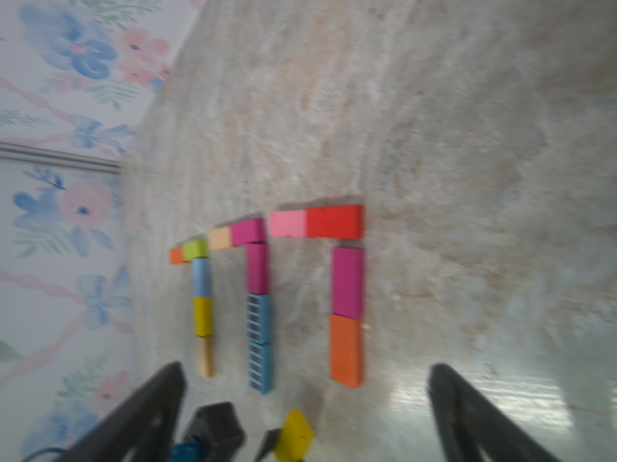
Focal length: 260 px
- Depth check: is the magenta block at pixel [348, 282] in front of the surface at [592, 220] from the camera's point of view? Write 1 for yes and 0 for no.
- 0
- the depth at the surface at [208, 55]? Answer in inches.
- 17.8 inches
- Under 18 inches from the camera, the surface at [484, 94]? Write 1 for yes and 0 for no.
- 1
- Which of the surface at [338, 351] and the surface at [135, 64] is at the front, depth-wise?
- The surface at [338, 351]
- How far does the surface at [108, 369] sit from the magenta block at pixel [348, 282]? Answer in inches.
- 31.8 inches
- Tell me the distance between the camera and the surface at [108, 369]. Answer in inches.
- 28.1 inches
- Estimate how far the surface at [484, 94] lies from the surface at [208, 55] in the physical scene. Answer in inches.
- 17.4 inches
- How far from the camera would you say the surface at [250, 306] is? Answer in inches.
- 13.6 inches
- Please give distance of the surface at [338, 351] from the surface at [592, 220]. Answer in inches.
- 8.2 inches
